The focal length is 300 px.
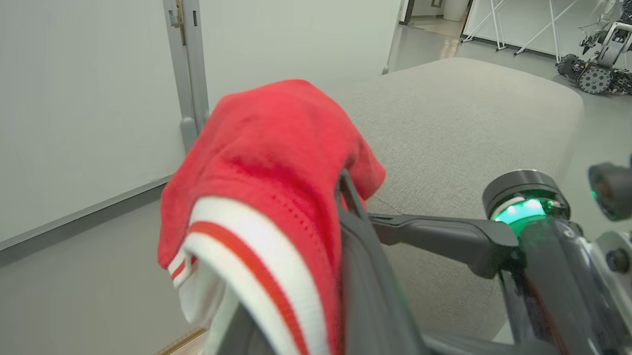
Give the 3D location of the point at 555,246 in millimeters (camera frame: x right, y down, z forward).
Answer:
(101, 29, 124)

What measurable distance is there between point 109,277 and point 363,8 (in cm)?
115.8

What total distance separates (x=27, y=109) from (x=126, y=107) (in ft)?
0.57

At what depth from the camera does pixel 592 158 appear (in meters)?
1.33

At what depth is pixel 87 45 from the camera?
543 mm

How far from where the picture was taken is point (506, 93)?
2.644ft

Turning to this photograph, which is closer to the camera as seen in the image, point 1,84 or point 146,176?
point 1,84

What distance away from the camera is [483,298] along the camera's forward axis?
377 millimetres

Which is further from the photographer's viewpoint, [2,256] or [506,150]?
[2,256]

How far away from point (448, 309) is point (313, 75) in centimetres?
86.9

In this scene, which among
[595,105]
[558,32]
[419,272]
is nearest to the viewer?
[419,272]

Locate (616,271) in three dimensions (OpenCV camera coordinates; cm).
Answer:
(11.5, 3.6, 11.0)

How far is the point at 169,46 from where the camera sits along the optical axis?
65.7 cm

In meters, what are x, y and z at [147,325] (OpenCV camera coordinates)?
(-0.325, 0.285, 0.572)

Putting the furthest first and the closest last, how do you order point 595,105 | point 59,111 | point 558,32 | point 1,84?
point 558,32, point 595,105, point 59,111, point 1,84

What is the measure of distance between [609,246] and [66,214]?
2.905 ft

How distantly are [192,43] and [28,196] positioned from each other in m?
0.48

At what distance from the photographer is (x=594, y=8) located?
8.539ft

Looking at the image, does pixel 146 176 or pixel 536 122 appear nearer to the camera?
pixel 536 122

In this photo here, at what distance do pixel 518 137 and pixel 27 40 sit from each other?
37.09 inches

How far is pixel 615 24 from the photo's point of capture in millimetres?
2153

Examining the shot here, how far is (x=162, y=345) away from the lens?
1.792 ft

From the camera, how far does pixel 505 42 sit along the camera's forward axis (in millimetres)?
3321
